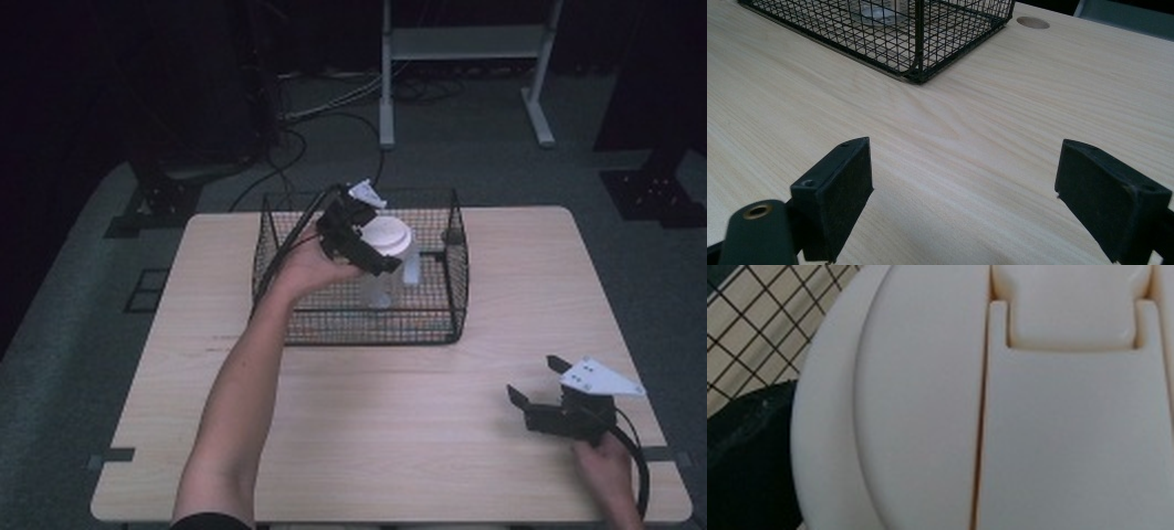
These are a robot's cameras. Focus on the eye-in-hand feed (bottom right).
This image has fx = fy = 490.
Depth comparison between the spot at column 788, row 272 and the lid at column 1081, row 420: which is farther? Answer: spot at column 788, row 272
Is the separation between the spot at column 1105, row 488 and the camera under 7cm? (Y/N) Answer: Y
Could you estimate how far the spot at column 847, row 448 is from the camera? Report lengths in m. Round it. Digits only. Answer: 0.06
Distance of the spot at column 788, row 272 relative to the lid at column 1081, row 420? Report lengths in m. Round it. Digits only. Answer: 0.31
